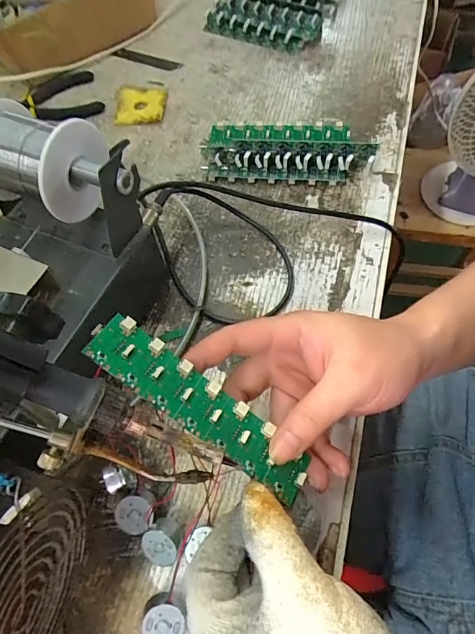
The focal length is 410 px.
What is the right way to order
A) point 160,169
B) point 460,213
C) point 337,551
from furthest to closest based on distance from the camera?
point 460,213 → point 160,169 → point 337,551

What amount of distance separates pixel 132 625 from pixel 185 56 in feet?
1.874

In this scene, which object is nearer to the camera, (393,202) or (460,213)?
(393,202)

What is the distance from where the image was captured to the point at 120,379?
0.217 m

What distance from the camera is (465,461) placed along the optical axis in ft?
1.214

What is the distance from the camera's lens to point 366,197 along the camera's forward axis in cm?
39.0

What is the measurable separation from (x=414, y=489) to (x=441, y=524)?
4.7cm

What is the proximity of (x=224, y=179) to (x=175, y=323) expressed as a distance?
159 millimetres

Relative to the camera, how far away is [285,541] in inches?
7.14

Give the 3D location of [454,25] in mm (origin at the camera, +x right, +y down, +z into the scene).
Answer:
(657, -881, 1244)

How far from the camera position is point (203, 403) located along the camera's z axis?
0.750ft

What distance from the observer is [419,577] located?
1.133 ft

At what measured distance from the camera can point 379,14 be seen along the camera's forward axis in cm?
51.6

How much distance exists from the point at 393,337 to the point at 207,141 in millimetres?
282

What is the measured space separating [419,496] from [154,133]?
1.489 feet

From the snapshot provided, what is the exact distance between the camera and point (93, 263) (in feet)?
0.943

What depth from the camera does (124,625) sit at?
24.3 centimetres

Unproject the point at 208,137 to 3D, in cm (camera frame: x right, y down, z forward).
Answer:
(-3.0, -18.5, 42.5)

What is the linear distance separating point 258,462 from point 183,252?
0.212 meters

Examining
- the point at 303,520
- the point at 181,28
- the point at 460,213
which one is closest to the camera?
the point at 303,520

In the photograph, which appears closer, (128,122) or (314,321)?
(314,321)

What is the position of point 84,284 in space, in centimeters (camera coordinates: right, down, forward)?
(-10.4, -2.2, 27.9)

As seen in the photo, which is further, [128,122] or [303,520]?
[128,122]
